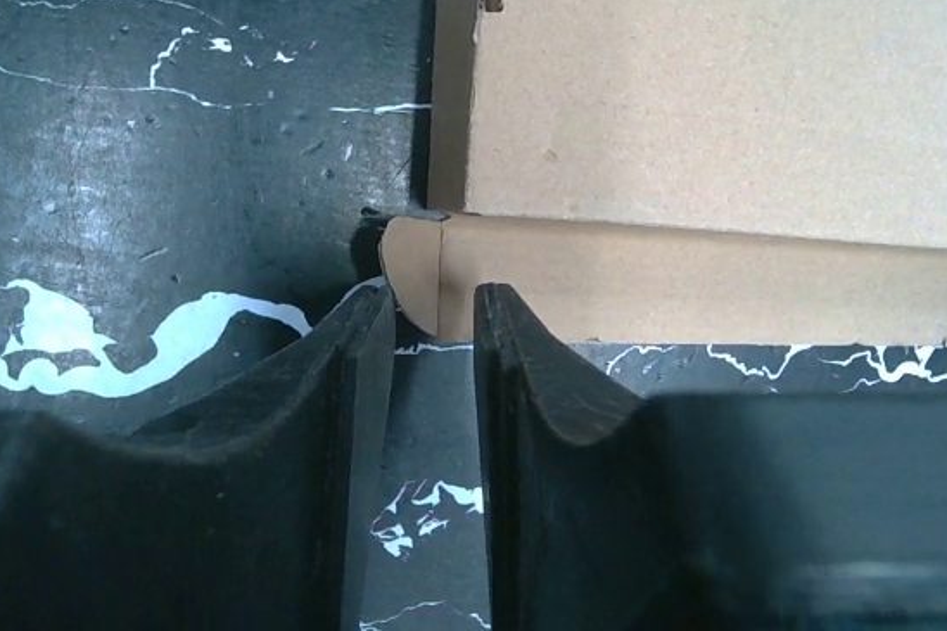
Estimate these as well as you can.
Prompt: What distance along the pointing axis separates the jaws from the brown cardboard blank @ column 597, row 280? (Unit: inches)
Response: Approx. 0.3 in.

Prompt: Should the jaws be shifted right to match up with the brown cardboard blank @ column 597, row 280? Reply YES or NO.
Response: YES

